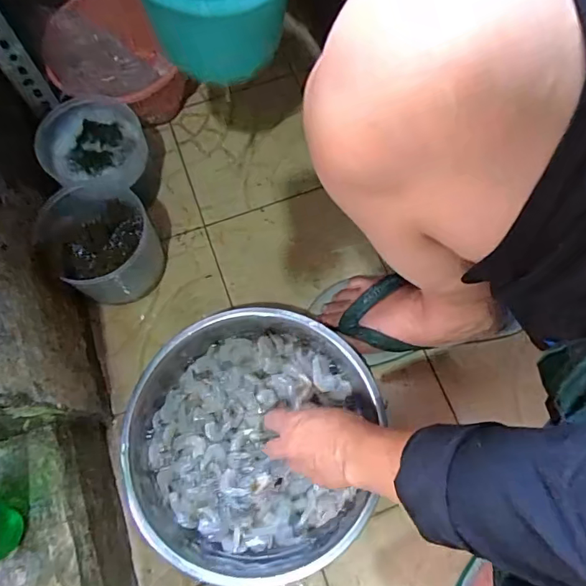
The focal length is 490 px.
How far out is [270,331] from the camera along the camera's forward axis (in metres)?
0.569

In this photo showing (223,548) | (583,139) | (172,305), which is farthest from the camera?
(172,305)

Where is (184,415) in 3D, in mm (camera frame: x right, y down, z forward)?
(-120, 135, 541)

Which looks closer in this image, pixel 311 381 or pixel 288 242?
pixel 311 381

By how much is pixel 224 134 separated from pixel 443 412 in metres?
0.484

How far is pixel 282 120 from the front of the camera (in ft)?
2.354

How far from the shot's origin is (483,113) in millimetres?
193

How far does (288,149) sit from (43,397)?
1.470 feet

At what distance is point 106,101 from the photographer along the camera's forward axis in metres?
0.614

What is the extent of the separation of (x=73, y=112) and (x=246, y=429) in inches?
17.43

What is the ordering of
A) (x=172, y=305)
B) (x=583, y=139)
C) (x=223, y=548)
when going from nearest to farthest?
(x=583, y=139) → (x=223, y=548) → (x=172, y=305)

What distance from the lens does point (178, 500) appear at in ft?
1.679

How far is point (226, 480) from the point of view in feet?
1.703

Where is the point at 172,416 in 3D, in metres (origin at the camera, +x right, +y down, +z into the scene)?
(-0.133, 0.136, 0.540)

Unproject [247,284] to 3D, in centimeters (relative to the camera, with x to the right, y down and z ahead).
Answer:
(-5.8, -1.1, 63.1)

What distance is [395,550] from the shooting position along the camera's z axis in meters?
0.519

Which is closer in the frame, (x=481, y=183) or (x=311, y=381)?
(x=481, y=183)

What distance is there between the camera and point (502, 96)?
19.0 cm

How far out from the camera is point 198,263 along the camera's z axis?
643 mm

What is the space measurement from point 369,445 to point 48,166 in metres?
0.513

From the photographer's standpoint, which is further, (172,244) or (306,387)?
(172,244)

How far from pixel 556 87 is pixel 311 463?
0.359 m

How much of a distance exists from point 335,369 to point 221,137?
386mm
